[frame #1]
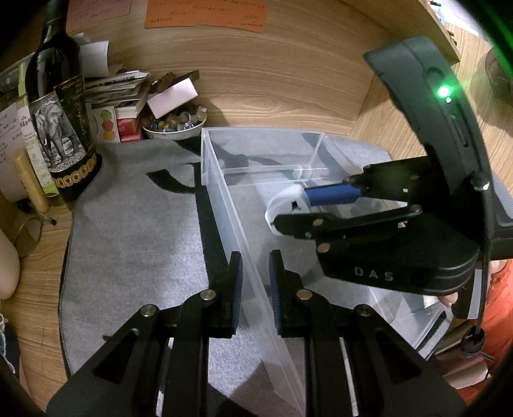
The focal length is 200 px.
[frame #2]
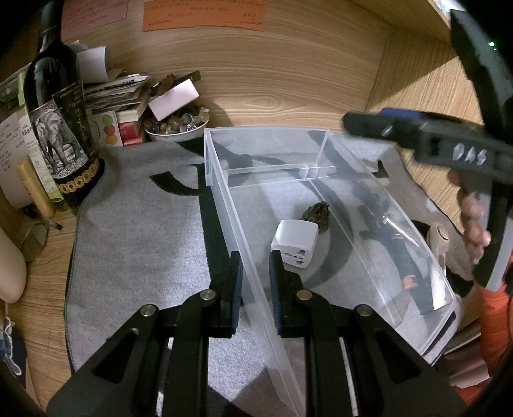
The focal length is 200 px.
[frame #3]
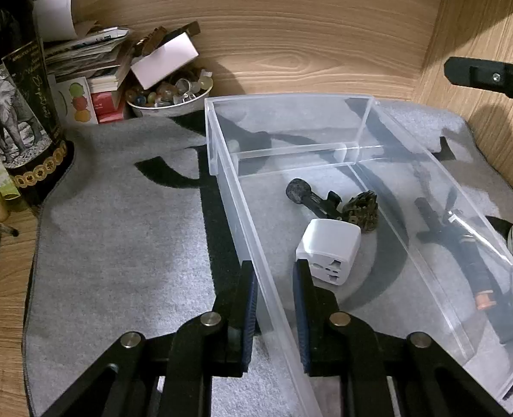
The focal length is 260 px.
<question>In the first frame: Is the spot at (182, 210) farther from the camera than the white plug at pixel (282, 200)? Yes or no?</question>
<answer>yes</answer>
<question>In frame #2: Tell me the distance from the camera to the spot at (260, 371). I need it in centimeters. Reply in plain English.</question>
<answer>Its depth is about 11.4cm.</answer>
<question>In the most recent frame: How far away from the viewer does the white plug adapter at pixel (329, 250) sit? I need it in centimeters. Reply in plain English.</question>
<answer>15.6cm from the camera.</answer>
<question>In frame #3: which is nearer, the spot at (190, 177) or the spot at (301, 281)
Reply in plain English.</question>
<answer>That would be the spot at (301, 281).</answer>
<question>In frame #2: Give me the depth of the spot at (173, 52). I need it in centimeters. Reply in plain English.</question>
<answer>It's roughly 22.9cm from the lens.</answer>
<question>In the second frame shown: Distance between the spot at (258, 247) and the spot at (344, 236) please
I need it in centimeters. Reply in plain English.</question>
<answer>It's about 10.7cm.</answer>
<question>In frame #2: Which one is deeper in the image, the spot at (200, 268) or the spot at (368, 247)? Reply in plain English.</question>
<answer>The spot at (368, 247), I'd say.</answer>
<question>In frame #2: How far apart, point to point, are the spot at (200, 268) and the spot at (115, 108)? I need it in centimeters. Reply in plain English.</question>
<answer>approx 22.2cm</answer>
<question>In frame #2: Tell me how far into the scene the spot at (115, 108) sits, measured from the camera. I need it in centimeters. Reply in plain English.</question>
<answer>17.8cm.</answer>
